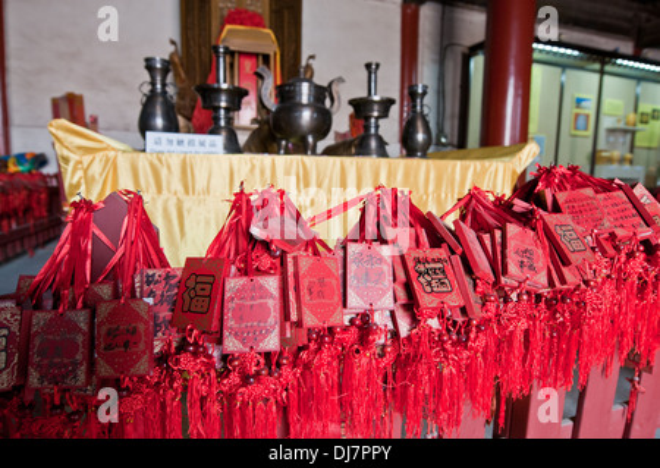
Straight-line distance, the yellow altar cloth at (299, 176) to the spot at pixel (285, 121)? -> Around 0.36 meters.
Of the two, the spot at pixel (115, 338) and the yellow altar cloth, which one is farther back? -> The yellow altar cloth lies farther out.
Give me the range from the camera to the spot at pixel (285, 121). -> Maybe 2.23 meters.
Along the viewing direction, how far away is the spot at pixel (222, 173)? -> The depth is 1.93 meters.
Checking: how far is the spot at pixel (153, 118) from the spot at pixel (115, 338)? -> Best guess: 1.59 meters.
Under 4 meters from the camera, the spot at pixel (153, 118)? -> yep
